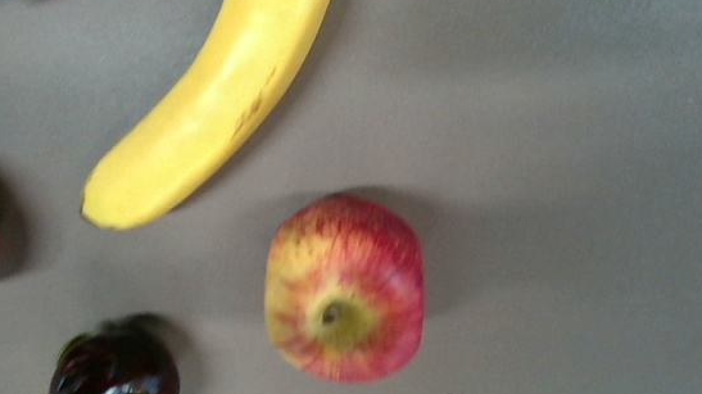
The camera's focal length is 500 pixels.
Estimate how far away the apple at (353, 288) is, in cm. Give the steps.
Physical size ≈ 6.0 cm
Endpoints: (265, 288), (424, 288)
Apparent size = 424 - 265 = 159 px
Distance = focal length * physical size / apparent size = 500 * 6.0 / 159 = 18.9 cm
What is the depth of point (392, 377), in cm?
26.7
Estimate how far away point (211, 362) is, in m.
0.28
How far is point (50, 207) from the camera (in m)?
0.25
